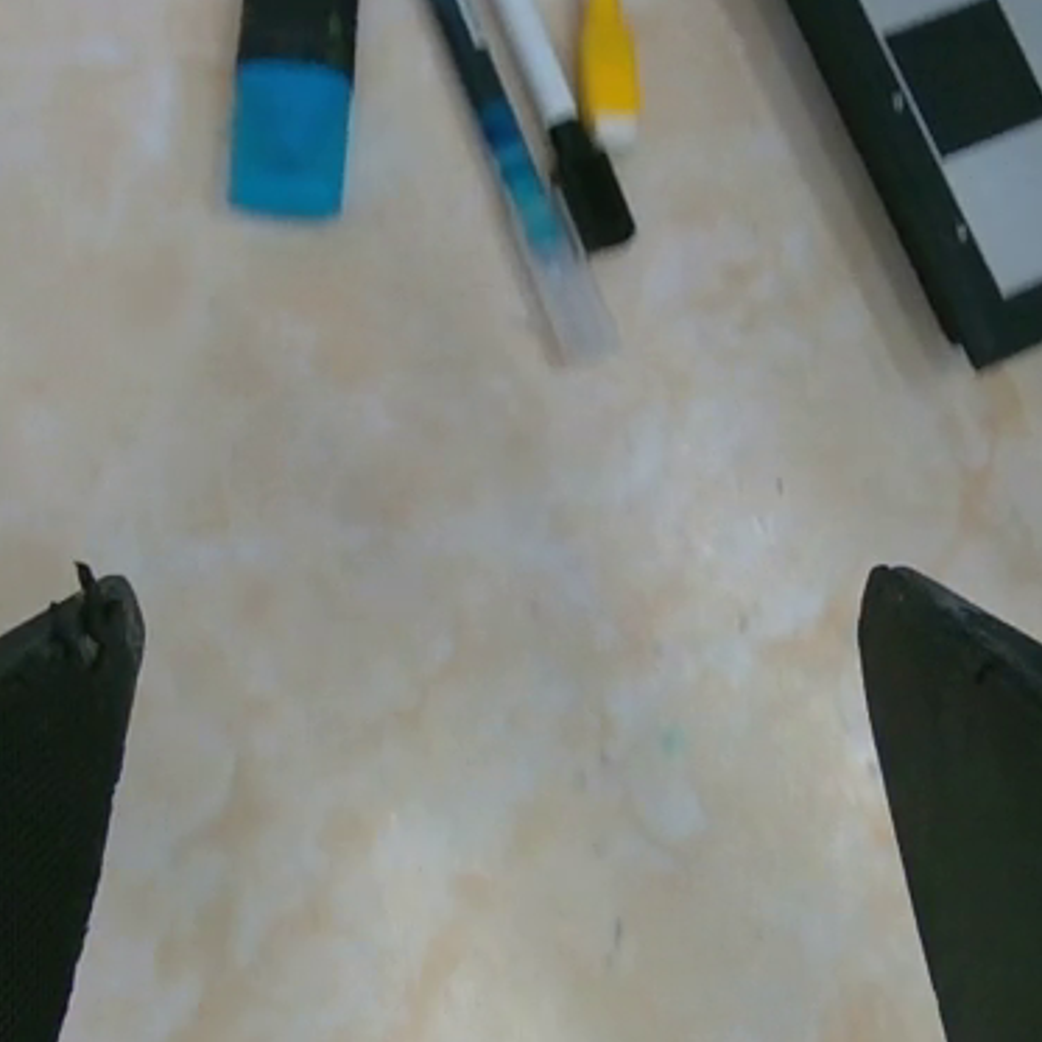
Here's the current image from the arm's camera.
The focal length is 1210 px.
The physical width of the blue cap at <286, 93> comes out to 26 mm.
